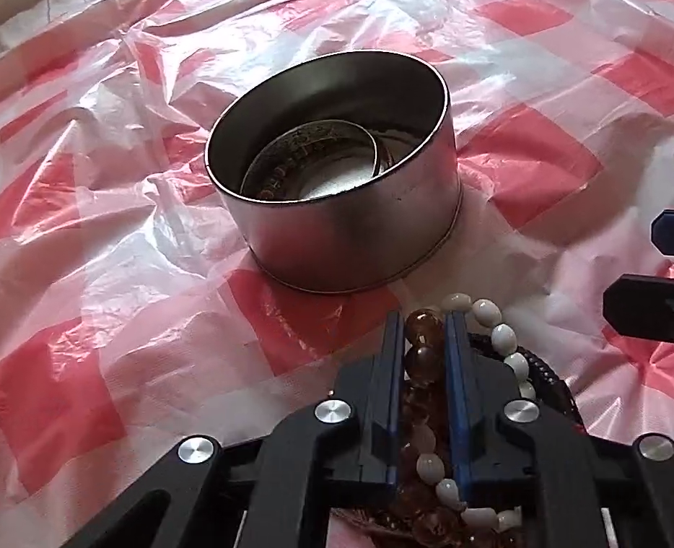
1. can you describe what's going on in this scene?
a black gripper is closed around some brown beads in a pile of beaded jewelry. behind it is an open round metal tin with more jewelry inside. everything sits on a shiny red and white checked plastic cover.
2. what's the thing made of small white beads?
it looks like a beaded bracelet or necklace.
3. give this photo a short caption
gripper picking up beaded jewelry
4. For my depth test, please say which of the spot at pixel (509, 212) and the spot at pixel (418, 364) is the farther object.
the spot at pixel (509, 212)
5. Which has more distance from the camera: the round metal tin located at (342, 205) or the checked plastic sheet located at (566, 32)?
the checked plastic sheet
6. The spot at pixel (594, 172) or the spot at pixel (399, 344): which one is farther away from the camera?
the spot at pixel (594, 172)
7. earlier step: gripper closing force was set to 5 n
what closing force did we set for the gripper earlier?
the gripper closing force was set to 5 n.
